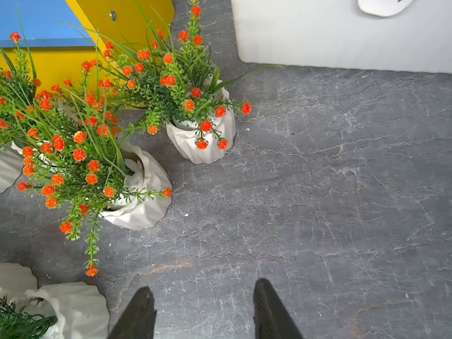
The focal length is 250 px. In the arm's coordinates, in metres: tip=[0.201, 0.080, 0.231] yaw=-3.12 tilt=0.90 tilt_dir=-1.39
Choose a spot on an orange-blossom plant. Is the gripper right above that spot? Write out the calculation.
Orange-blossom plant: pixel (165, 75)
Going straight down, the gripper lands at: (236, 291)
Gap right in the image ≈ -0.046 m
Gap up in the image ≈ 0.168 m
Image right, in the arm's axes = (cos(yaw), sin(yaw)) = (cos(-3.12), sin(-3.12)) = (-1.000, -0.022)
Image up, in the arm's axes = (-sin(yaw), cos(yaw)) = (0.022, -1.000)
Move = gap right × image right + gap up × image up = -0.046 × (-1.000, -0.022) + 0.168 × (0.022, -1.000) = (0.050, -0.167) m
New position = tip + move = (0.201, 0.080) + (0.050, -0.167) = (0.251, -0.087) m
Distance to move = √(0.050² + (-0.167)²) = 0.174 m
Lined up (within 0.02 m)? 0.174 ≥ 0.02, so no
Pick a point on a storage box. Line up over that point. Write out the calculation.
Storage box: pixel (301, 21)
Going straight down, the gripper lands at: (236, 291)
Gap right in the image ≈ 0.097 m
Gap up in the image ≈ 0.277 m
Image right, in the arm's axes = (cos(yaw), sin(yaw)) = (cos(-3.12), sin(-3.12)) = (-1.000, -0.022)
Image up, in the arm's axes = (-sin(yaw), cos(yaw)) = (0.022, -1.000)
Move = gap right × image right + gap up × image up = 0.097 × (-1.000, -0.022) + 0.277 × (0.022, -1.000) = (-0.091, -0.279) m
New position = tip + move = (0.201, 0.080) + (-0.091, -0.279) = (0.110, -0.199) m
Distance to move = √((-0.091)² + (-0.279)²) = 0.293 m
Already lined up (within 0.02 m)? 0.293 ≥ 0.02, so no
